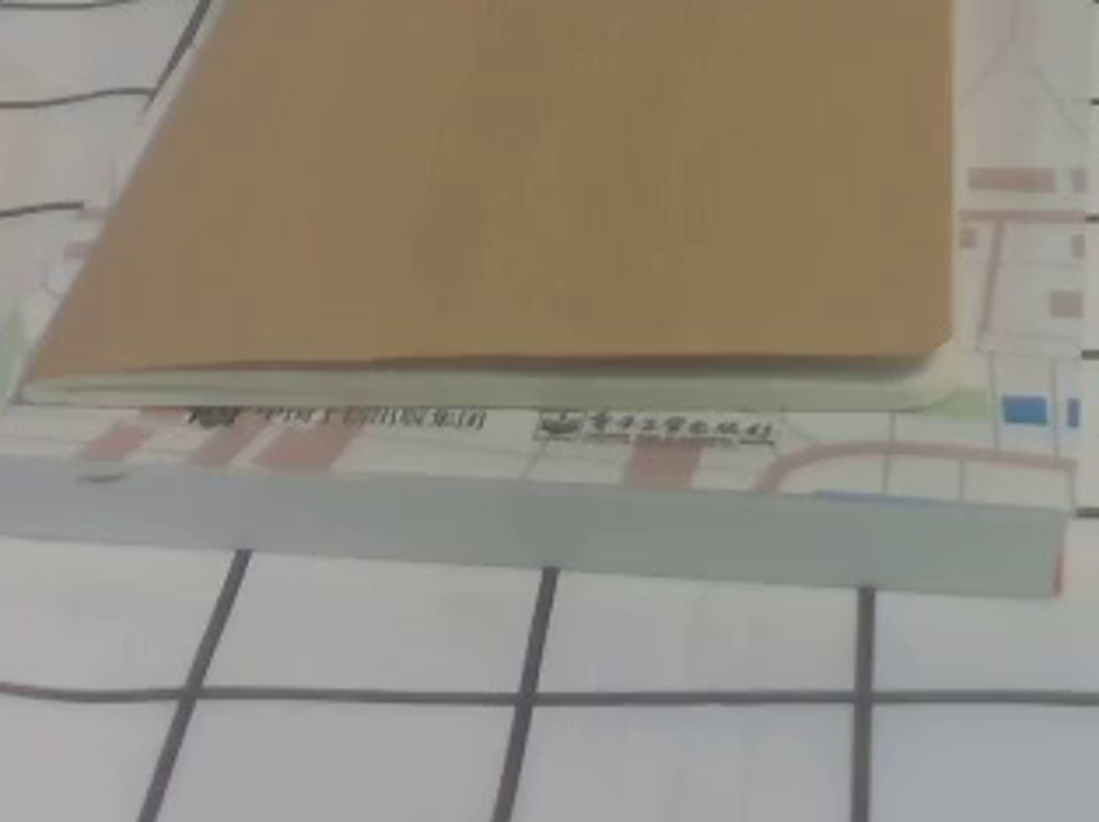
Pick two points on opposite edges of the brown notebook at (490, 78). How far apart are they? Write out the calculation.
Physical size ≈ 14.0 cm
Edge pixels: (187, 78), (950, 78)
Size in pixels = 950 - 187 = 763 px
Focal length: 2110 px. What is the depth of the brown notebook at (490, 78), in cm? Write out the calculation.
Distance from the camera = focal length * physical size / size in pixels = 2110 * 14.0 / 763 = 38.7 cm
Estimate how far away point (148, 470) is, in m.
0.318
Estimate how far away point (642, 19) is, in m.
0.389
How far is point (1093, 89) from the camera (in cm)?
41.7
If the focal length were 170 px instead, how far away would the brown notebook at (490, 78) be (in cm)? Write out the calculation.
Distance from the camera = focal length * physical size / size in pixels = 170 * 14.0 / 763 = 3.1 cm
